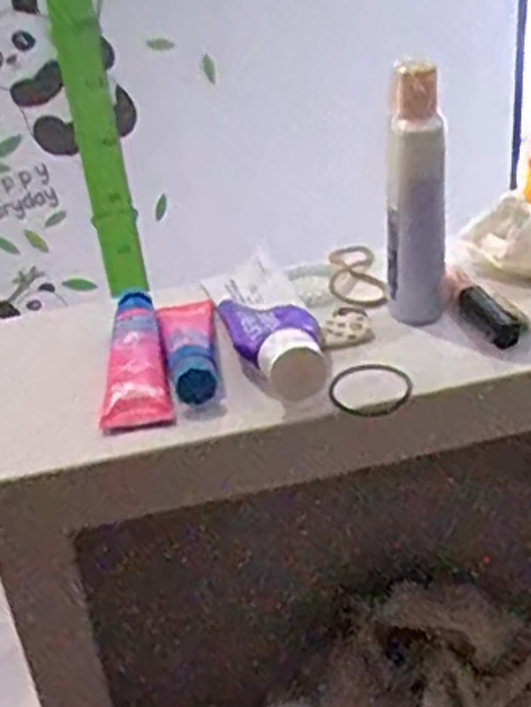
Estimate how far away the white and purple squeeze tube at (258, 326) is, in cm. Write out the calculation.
Endpoints: (238, 266), (310, 398)
Actual size ≈ 8.6 cm
Apparent size = √((310 − 238)² + (398 − 266)²) = 150 px
Focal length ≈ 900 px
Depth = focal length × actual size ÷ apparent size = 900 × 8.6 ÷ 150 = 51.6 cm
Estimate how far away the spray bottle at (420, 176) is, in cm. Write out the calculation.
Endpoints: (417, 59), (415, 326)
Actual size ≈ 14.6 cm
Apparent size = √((417 − 415)² + (326 − 59)²) = 267 px
Depth = focal length × actual size ÷ apparent size = 900 × 14.6 ÷ 267 = 49.2 cm
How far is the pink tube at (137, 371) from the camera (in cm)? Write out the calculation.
Endpoints: (127, 292), (147, 428)
Actual size ≈ 7.6 cm
Apparent size = √((147 − 127)² + (428 − 292)²) = 137 px
Depth = focal length × actual size ÷ apparent size = 900 × 7.6 ÷ 137 = 49.9 cm
